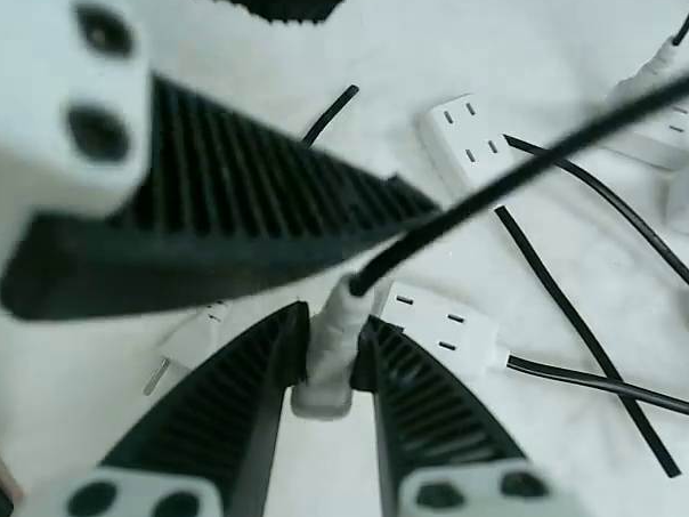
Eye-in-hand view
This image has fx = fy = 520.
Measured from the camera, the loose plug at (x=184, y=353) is 8.9 inches away.
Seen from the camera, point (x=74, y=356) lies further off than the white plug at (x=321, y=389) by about 4.0 inches.
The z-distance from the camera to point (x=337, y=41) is 12.0 inches.
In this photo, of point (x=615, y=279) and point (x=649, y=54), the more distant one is point (x=649, y=54).
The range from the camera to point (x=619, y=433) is 8.7 inches.
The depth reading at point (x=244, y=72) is 11.6 inches.
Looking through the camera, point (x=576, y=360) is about 9.1 inches away.
